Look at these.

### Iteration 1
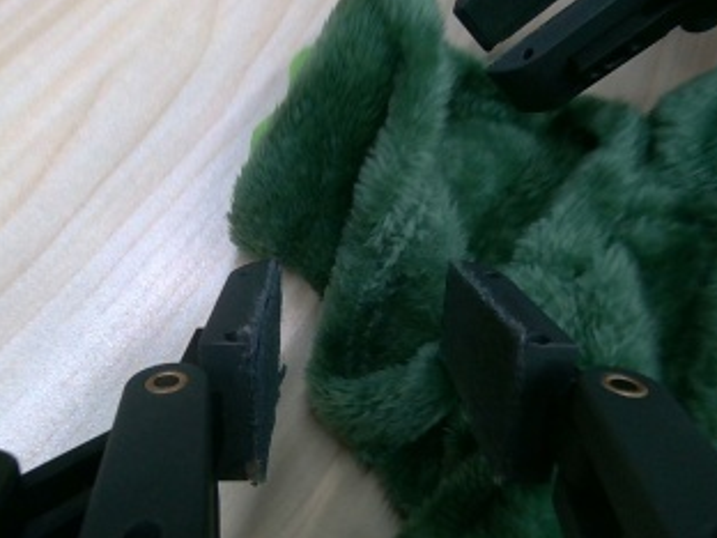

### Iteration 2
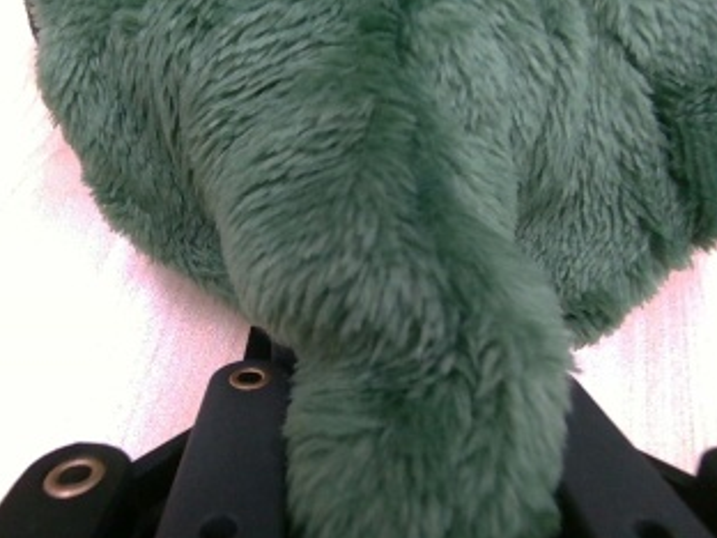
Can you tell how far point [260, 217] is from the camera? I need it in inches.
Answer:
Somewhere near 2.4 inches.
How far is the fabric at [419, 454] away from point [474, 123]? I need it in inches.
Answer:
Straight line: 1.6 inches.
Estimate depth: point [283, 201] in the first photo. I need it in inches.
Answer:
Depth: 4.8 inches.
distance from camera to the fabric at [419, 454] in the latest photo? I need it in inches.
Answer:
Somewhere near 2.1 inches.
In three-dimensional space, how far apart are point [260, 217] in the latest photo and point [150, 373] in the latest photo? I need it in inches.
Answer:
Best guess: 2.5 inches.
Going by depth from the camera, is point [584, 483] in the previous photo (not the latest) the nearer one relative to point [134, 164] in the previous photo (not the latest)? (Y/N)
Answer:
Y.
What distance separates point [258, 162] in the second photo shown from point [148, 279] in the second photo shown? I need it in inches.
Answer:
Somewhere around 2.6 inches.
